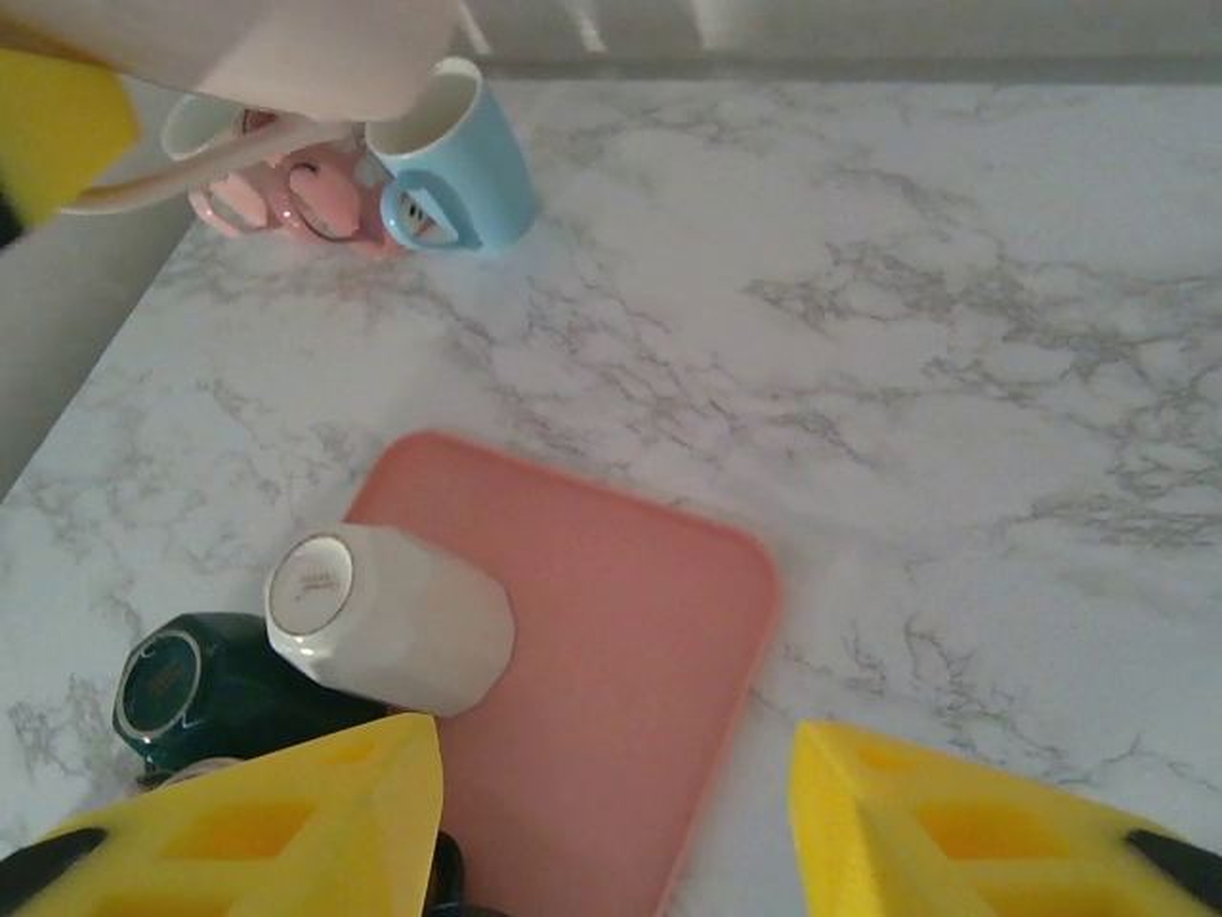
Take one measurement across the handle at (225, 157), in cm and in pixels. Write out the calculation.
True size ~ 6.4 cm
Edge pixels: (70, 211), (328, 122)
Size in the image = sqrt((328 - 70)**2 + (211 - 122)**2) = 273 px
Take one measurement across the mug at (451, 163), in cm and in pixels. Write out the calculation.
True size ~ 9.2 cm
Edge pixels: (382, 196), (512, 135)
Size in the image = sqrt((512 - 382)**2 + (196 - 135)**2) = 144 px
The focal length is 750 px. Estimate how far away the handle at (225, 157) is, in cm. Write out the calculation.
Distance from the camera = focal length * true size / size in the image = 750 * 6.4 / 273 = 17.6 cm
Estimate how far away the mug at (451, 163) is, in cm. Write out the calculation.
Distance from the camera = focal length * true size / size in the image = 750 * 9.2 / 144 = 47.9 cm
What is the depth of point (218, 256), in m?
0.662
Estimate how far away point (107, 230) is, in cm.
68.4
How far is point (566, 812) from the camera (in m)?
0.355
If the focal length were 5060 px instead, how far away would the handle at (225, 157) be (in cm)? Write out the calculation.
Distance from the camera = focal length * true size / size in the image = 5060 * 6.4 / 273 = 118.6 cm
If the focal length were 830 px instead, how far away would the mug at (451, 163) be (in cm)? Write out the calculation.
Distance from the camera = focal length * true size / size in the image = 830 * 9.2 / 144 = 53.0 cm
